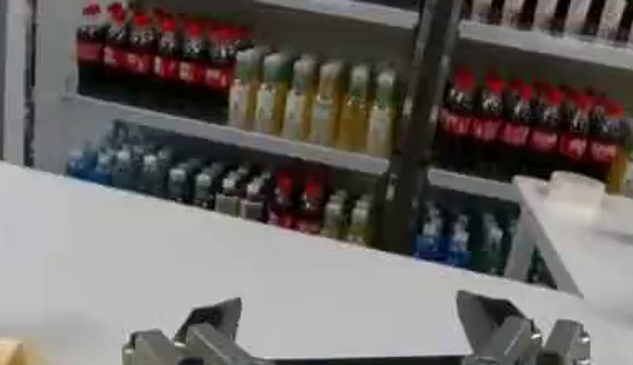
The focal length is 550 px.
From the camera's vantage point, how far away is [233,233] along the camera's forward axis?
23.99 inches

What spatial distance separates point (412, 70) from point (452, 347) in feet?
2.78

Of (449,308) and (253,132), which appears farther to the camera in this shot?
(253,132)

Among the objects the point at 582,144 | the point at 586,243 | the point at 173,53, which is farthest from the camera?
the point at 173,53

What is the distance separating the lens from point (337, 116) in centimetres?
138.1

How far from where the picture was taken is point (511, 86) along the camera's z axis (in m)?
1.32

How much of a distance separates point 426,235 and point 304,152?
1.211 ft

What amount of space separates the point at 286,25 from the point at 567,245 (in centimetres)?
112.6

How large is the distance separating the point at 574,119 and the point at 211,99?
907 mm

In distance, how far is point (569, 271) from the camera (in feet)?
2.21

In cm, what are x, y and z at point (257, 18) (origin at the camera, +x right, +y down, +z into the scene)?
(-17.2, -48.6, 164.7)

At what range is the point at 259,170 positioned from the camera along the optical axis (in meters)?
1.61

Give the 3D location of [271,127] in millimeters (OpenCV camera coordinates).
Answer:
(-113, -138, 1404)

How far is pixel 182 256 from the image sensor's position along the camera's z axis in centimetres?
53.6

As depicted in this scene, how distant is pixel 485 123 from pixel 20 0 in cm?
176.6

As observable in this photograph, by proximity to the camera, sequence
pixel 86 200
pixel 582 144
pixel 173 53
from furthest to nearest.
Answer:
pixel 173 53, pixel 582 144, pixel 86 200

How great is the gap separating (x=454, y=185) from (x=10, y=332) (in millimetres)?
1076

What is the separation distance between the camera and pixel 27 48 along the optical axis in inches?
53.77

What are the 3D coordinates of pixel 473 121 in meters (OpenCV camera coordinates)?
(0.384, -0.148, 1.314)

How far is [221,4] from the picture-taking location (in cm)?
164.2

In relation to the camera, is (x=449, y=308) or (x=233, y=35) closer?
(x=449, y=308)

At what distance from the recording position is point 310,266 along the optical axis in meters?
0.56
